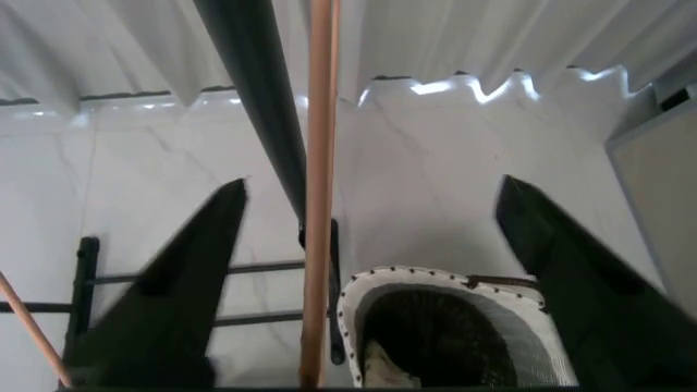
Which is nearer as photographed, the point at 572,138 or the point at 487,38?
the point at 487,38

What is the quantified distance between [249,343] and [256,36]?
1.023m

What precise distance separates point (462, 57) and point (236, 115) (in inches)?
30.42

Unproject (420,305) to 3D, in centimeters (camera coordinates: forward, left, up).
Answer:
(96.9, -20.5, -29.7)

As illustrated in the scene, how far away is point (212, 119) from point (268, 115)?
1.150 m

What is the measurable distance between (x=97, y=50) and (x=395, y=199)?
999 millimetres

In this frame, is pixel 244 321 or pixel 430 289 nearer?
pixel 430 289

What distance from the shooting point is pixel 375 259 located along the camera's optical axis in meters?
1.068

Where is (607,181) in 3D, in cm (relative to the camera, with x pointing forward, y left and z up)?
(117.3, -87.4, 5.3)

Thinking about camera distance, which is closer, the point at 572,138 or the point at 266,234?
the point at 266,234

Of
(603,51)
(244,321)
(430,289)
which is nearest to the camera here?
(430,289)

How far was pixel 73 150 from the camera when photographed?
1.144 metres

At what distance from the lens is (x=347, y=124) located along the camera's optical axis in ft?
3.958

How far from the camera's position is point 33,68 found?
1.007 meters

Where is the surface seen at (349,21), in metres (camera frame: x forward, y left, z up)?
(0.901, -0.007, 0.450)

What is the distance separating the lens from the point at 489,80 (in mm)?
1184

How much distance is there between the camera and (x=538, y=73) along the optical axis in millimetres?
1195

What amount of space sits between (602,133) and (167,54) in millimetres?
1443

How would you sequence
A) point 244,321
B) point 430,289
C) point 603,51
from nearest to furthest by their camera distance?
point 430,289, point 244,321, point 603,51

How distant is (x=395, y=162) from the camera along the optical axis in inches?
45.90

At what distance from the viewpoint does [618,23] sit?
1.019 meters

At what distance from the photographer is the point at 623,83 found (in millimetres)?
1272

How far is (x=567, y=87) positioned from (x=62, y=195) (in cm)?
174.6
